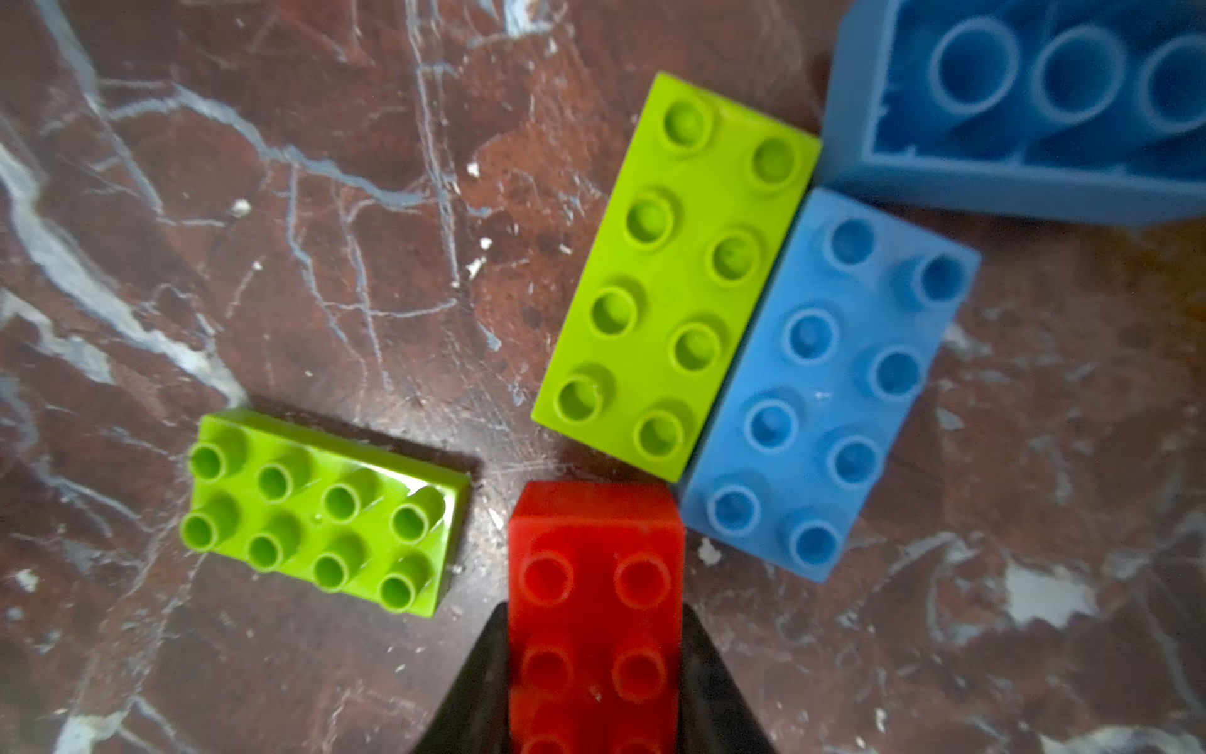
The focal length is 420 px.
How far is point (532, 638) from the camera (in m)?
0.075
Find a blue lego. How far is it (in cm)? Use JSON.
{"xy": [1027, 108], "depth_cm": 7.0}
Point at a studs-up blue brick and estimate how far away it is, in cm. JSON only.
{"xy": [869, 286], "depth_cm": 7.6}
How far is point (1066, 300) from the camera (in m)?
0.091
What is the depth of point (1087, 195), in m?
0.072
